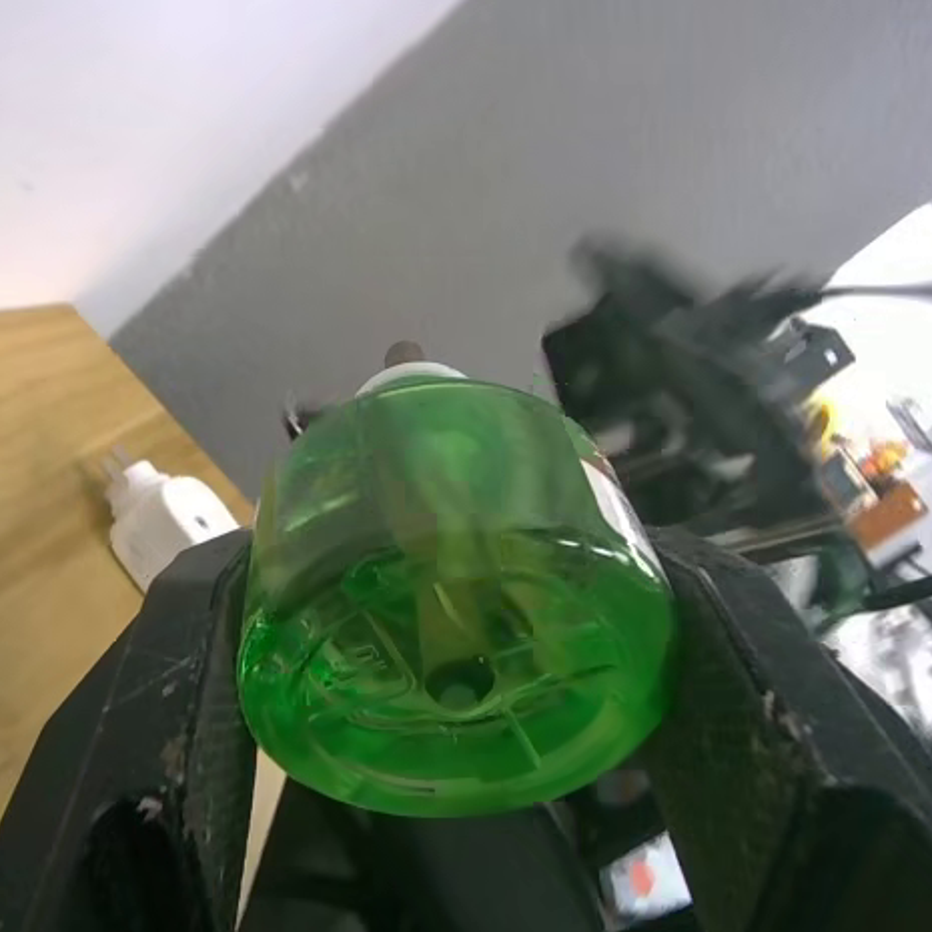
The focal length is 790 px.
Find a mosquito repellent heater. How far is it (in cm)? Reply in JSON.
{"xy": [163, 518], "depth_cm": 39.0}
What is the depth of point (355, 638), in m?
0.075
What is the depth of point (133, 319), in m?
0.729
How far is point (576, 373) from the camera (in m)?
0.216
